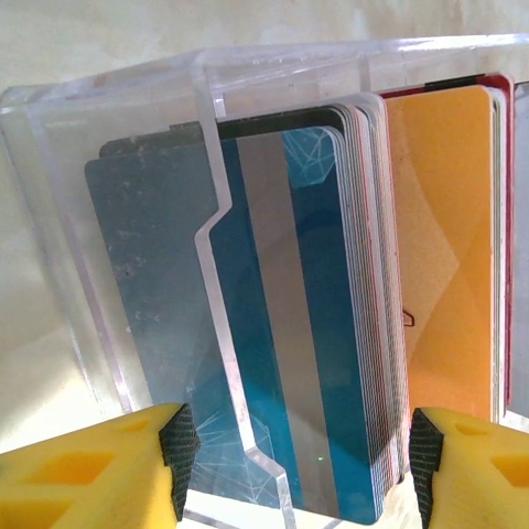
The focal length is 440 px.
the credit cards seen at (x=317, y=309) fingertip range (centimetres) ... 3.0
